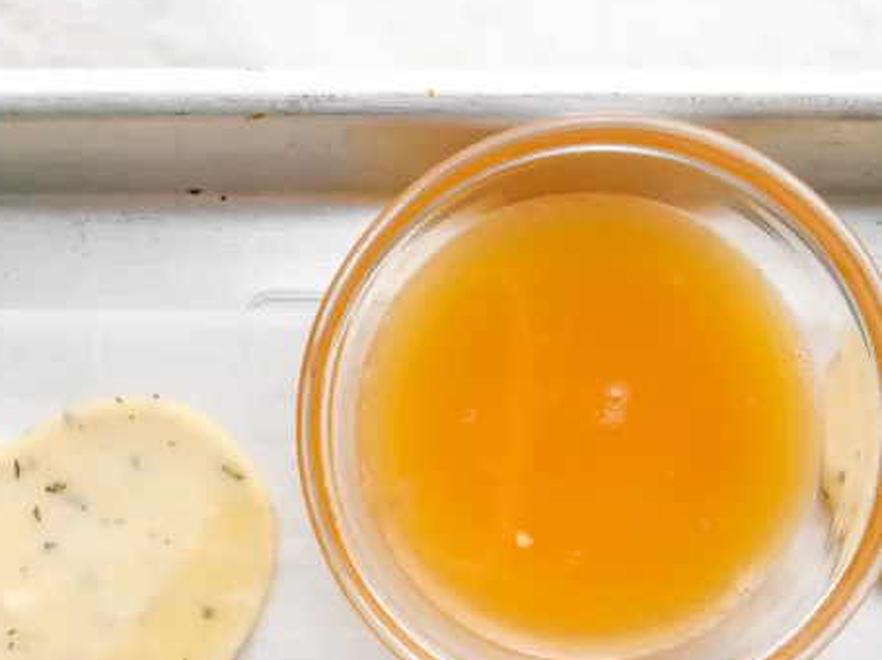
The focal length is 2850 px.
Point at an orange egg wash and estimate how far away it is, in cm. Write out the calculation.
Location: (585, 425)
Edges: (557, 649), (618, 197)
Size in pixels = sqrt((618 - 557)**2 + (649 - 197)**2) = 456 px
True size ~ 7.5 cm
Distance from the camera = focal length * true size / size in pixels = 2850 * 7.5 / 456 = 46.9 cm
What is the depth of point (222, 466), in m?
0.483
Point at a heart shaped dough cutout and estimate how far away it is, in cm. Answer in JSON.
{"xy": [16, 588], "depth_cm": 48.1}
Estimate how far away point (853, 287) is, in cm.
46.9
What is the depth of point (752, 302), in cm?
47.3
